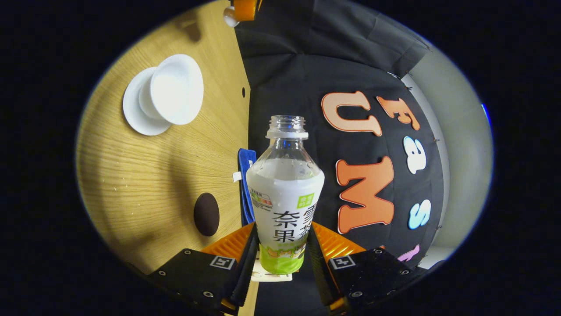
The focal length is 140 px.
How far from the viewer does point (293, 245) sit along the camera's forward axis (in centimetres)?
10.4

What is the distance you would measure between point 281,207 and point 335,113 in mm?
647

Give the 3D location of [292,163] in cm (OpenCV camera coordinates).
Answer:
(0.7, 0.2, 9.2)

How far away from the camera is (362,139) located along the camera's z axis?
1.903 feet

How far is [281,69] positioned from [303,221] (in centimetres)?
86.6

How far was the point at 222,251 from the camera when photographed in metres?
0.080

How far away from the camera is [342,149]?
571mm

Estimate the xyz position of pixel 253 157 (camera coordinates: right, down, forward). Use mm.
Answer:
(-114, -20, 560)

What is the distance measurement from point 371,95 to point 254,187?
0.926m

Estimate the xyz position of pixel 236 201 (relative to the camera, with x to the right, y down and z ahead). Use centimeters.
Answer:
(-14.2, 14.0, 40.3)

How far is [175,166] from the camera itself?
167 millimetres

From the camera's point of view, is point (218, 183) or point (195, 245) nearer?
point (195, 245)

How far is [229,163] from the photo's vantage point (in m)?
0.391

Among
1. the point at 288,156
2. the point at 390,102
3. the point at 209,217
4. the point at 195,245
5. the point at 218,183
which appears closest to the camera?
the point at 288,156

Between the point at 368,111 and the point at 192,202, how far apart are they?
2.777 ft

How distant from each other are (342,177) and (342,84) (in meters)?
0.602

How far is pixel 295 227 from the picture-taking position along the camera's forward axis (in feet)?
0.312

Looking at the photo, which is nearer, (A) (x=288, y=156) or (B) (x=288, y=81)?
(A) (x=288, y=156)

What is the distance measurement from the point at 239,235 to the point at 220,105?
1.166ft

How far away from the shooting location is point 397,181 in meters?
0.537

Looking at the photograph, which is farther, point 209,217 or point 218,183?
point 218,183

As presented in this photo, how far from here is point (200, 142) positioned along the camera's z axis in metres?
0.240

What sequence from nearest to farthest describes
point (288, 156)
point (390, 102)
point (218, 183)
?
point (288, 156) → point (218, 183) → point (390, 102)
